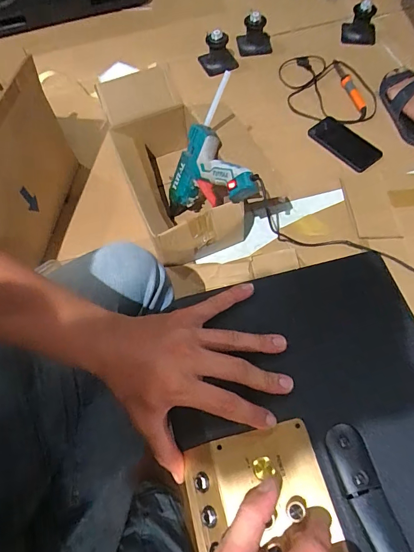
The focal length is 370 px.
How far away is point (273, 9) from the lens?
1232mm

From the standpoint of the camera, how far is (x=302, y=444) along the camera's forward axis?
31.3 cm

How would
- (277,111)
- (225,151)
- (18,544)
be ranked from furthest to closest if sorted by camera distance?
(277,111)
(225,151)
(18,544)

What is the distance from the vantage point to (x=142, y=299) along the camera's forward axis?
1.561 ft

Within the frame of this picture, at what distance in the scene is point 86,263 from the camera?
0.484 meters

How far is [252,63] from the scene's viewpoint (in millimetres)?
1084

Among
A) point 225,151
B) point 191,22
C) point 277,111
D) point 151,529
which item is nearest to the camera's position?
point 151,529

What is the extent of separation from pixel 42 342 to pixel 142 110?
2.320ft

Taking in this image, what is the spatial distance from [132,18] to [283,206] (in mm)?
1037

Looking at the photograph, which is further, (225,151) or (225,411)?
(225,151)

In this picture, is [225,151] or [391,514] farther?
[225,151]

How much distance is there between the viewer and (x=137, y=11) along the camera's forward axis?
4.347 ft

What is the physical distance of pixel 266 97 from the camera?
3.291ft

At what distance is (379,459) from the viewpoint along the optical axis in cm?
29.5

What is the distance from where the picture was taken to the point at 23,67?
68.1 cm

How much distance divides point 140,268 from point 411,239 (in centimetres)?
54.3

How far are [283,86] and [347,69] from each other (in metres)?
0.172

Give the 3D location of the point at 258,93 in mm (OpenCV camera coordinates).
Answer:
(139, -497, 1015)

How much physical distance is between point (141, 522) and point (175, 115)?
0.760 metres

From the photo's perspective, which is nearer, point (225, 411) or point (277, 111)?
point (225, 411)

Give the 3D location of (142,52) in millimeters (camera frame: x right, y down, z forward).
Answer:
(-212, -733, 1223)

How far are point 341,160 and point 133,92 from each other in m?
0.507

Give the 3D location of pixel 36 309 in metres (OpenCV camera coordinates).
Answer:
(-0.146, 0.028, 0.319)
